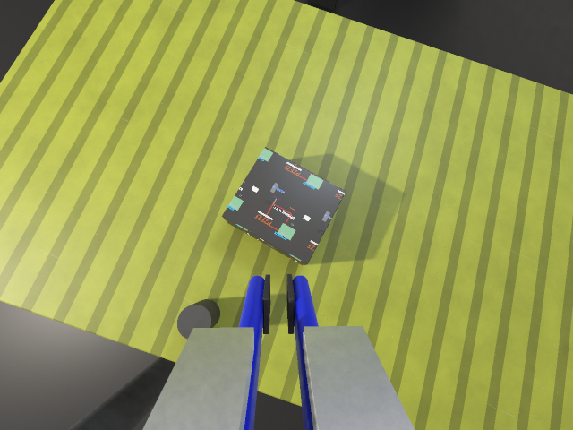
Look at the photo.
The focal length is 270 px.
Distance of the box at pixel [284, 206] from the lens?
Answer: Roughly 37.2 centimetres.
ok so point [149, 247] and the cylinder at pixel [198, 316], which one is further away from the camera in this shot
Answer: Point [149, 247], I'd say.
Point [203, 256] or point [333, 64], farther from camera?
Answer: Point [333, 64], it's more distant.
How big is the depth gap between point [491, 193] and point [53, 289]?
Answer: 7.2 centimetres behind.
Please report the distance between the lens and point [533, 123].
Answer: That's 49.2 centimetres.
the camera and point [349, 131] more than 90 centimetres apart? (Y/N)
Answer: N
